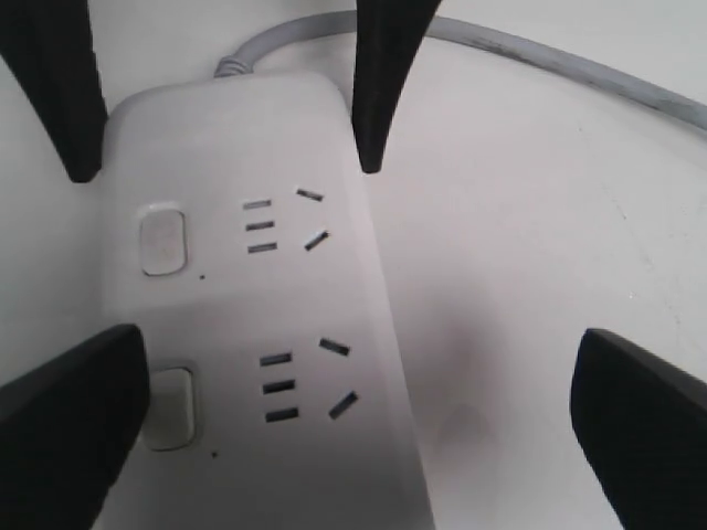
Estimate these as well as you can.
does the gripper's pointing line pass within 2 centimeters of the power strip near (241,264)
no
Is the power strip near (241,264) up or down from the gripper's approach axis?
up
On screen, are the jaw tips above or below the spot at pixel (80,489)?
above
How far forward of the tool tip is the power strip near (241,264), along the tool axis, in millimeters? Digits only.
19
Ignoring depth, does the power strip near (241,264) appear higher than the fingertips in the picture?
yes
